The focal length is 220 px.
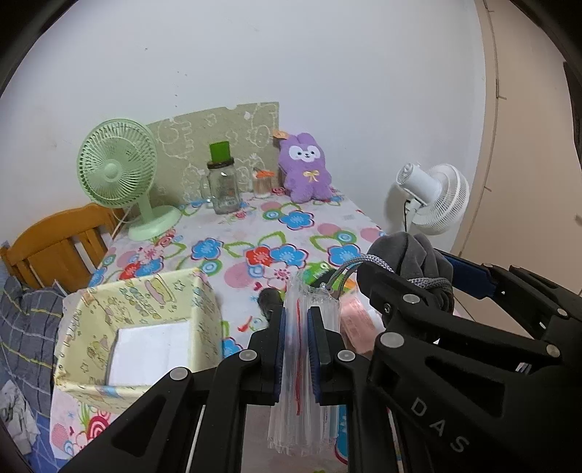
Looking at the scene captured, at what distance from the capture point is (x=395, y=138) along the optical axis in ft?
2.330

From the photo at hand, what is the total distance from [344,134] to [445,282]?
0.713 metres

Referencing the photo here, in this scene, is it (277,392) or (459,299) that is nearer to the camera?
(277,392)

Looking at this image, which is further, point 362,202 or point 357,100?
point 362,202

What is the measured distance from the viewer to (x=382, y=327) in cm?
25.9

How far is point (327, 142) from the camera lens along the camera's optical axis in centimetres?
66.8

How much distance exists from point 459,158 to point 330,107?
77.8 centimetres

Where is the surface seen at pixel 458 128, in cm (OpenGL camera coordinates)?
(79.9, 60.7, -73.2)

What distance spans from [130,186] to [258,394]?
511 mm

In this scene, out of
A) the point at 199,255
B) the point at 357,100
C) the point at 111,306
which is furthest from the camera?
the point at 357,100

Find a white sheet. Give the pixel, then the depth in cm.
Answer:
[152, 349], 25.0 cm

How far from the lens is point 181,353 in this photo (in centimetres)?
25.0

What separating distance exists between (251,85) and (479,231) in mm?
1259

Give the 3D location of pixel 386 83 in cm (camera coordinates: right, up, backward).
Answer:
(33.1, 60.7, -56.8)

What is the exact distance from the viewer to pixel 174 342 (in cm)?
26.1

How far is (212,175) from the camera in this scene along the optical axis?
1.663 ft

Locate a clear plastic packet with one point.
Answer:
[298, 364]

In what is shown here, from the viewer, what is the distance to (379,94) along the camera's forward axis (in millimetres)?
593

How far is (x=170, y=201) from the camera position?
2.082ft
